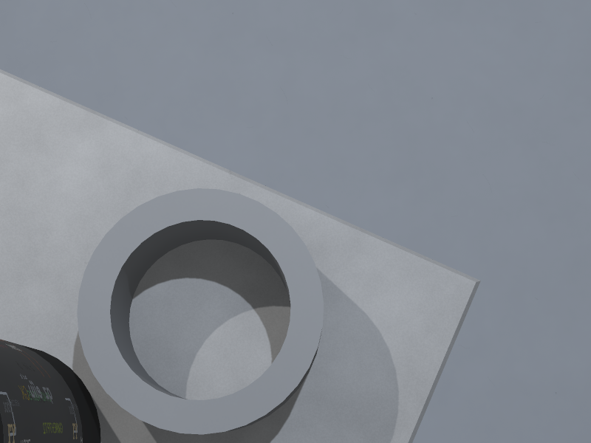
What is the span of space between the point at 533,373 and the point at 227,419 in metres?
0.730

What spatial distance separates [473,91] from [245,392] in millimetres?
790

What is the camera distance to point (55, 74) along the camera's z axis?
1164 mm

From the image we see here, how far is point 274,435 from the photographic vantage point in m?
0.472

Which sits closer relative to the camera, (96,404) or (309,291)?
(309,291)

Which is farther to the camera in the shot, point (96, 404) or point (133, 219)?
point (96, 404)

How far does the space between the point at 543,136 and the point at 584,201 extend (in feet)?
0.280

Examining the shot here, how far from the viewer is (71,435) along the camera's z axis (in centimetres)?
41.3

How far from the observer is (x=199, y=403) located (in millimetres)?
427

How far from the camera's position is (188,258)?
48.8 centimetres

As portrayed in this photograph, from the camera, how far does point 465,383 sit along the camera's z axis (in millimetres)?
1094

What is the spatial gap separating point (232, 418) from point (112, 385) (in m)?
0.052

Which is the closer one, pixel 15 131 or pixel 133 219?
pixel 133 219

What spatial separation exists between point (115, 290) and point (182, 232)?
0.042 meters

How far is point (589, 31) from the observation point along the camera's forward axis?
1.168 m

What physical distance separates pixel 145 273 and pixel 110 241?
0.049 metres

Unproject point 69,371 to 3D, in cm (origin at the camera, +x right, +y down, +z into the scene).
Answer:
(-10.2, 6.8, 46.6)

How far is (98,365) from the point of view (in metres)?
0.431

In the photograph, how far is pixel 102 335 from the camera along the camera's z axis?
43.3 centimetres

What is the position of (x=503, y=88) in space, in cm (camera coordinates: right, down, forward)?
(23.2, -14.8, 115.6)

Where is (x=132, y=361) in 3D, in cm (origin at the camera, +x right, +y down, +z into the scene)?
(-7.2, 6.2, 45.5)
